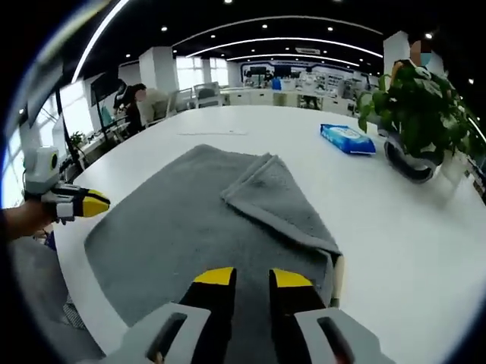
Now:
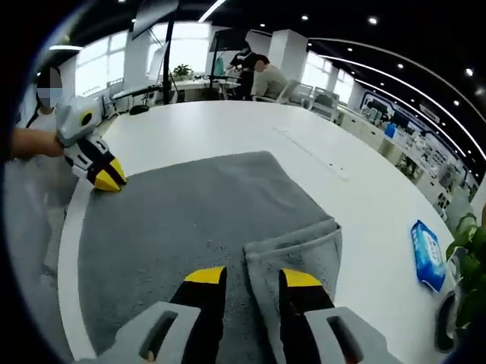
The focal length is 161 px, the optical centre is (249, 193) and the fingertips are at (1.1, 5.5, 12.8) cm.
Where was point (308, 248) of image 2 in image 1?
[260, 172]
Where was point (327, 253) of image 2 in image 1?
[276, 169]
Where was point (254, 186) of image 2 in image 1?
[207, 166]
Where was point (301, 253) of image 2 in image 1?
[258, 178]
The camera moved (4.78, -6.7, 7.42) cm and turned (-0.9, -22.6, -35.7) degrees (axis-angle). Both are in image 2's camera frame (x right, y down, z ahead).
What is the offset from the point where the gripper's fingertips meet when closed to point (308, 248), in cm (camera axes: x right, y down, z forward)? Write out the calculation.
Match in image 1: (260, 172)
Lens distortion: too large to triangulate
Estimated depth ≈ 16.6 cm
Right of the camera ≈ 6.7 cm
Down from the camera ≈ 6.2 cm
Offset = (right, down, depth) − fingertips = (6.7, 6.2, 16.6) − (1.1, 5.5, 12.8) = (5.6, 0.7, 3.8) cm
Between the fingers? no
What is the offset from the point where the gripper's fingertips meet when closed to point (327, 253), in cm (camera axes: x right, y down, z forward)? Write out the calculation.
Match in image 1: (276, 169)
Lens distortion: too large to triangulate
Estimated depth ≈ 16.4 cm
Right of the camera ≈ 9.2 cm
Down from the camera ≈ 7.1 cm
Offset = (right, down, depth) − fingertips = (9.2, 7.1, 16.4) − (1.1, 5.5, 12.8) = (8.1, 1.6, 3.6) cm
Between the fingers? no
